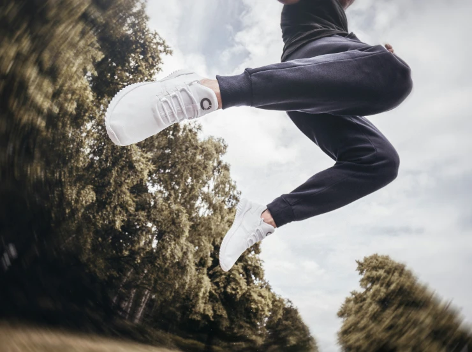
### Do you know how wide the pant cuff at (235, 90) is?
8.5 cm.

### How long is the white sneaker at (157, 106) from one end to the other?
30.1 cm.

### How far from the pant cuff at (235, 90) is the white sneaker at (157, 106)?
21.7 cm.

